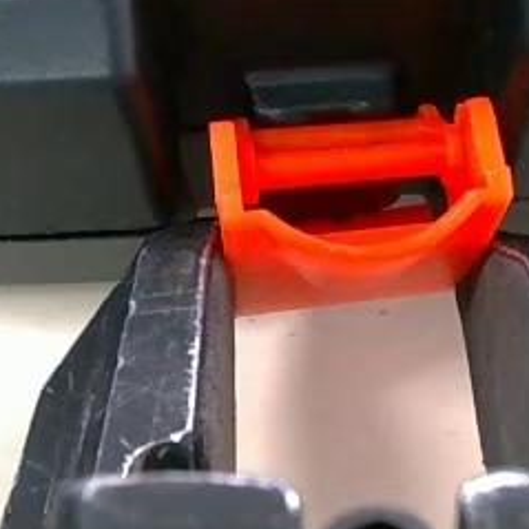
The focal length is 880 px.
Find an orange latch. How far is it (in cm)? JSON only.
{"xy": [410, 251], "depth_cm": 8.9}
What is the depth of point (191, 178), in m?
0.10
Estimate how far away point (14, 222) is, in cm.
9.5
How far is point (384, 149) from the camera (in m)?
0.09
